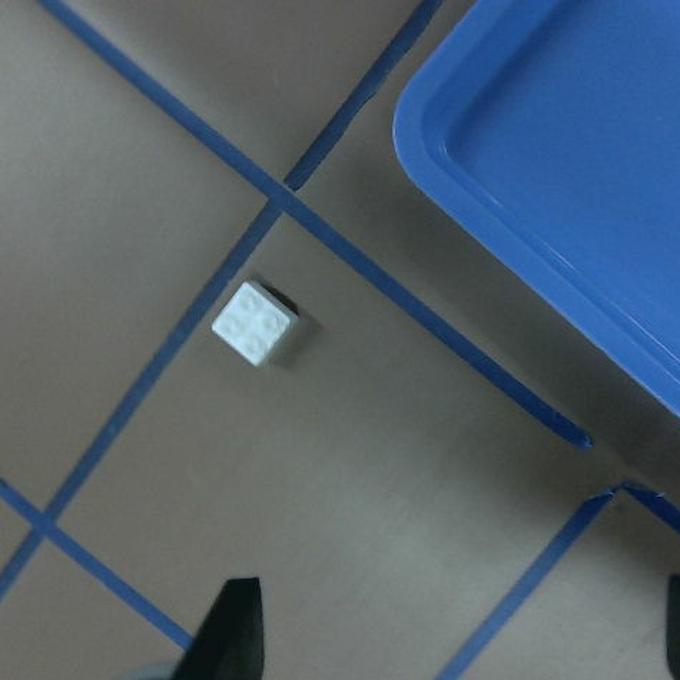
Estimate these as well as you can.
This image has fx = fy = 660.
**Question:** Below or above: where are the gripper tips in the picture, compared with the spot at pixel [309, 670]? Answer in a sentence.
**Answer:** In the picture, the gripper tips are above the spot at pixel [309, 670].

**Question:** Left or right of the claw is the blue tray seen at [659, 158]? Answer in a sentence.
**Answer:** The side of the gripper that the blue tray seen at [659, 158] is on is the right.

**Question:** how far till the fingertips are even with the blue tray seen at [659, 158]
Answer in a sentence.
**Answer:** The approach depth from the fingertips to the blue tray seen at [659, 158] is about 20.6 cm.

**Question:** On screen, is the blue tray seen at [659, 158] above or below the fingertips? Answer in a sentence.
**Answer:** In the image, the blue tray seen at [659, 158] is above the fingertips.

